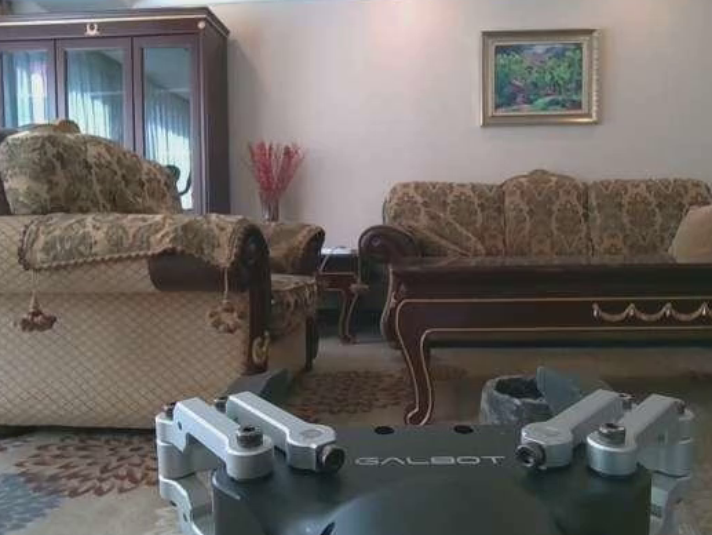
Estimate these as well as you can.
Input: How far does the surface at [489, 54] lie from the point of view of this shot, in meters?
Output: 3.633 meters
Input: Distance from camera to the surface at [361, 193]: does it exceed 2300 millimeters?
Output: yes
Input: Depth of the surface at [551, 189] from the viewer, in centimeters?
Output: 338.3 centimeters
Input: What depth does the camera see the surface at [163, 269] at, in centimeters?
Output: 145.1 centimeters
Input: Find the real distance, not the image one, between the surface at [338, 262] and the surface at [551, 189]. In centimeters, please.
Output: 146.9 centimeters
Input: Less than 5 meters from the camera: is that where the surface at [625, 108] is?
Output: yes
